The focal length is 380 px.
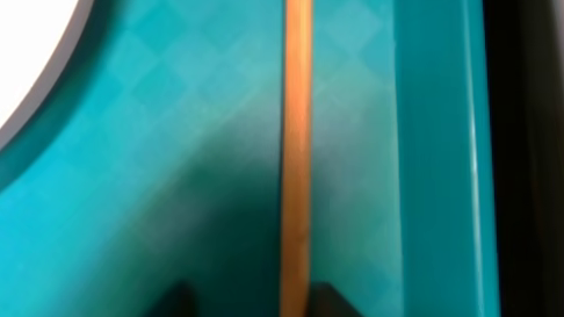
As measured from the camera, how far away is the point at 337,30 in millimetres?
107

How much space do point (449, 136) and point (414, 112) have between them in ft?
0.040

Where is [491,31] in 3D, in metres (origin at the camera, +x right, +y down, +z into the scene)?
(0.052, -0.031, 0.098)

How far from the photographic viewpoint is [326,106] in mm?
104

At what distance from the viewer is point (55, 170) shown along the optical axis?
0.098 metres

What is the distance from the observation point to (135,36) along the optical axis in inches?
4.07

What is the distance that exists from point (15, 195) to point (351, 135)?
93mm

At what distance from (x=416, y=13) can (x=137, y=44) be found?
7.7 cm

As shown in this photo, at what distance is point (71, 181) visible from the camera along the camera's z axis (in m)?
0.098

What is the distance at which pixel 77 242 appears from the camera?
0.318 feet

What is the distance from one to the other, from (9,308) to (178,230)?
0.050 metres

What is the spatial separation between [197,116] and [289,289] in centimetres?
5.2

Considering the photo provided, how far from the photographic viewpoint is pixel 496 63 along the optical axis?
0.097 meters

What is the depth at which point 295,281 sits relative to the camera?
0.311ft

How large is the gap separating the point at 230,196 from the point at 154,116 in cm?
3.0

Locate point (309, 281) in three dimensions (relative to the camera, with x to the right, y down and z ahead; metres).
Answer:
(0.007, 0.032, 0.098)

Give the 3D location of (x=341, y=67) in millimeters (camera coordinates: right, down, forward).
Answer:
(16, -25, 106)

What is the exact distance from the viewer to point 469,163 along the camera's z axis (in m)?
0.088
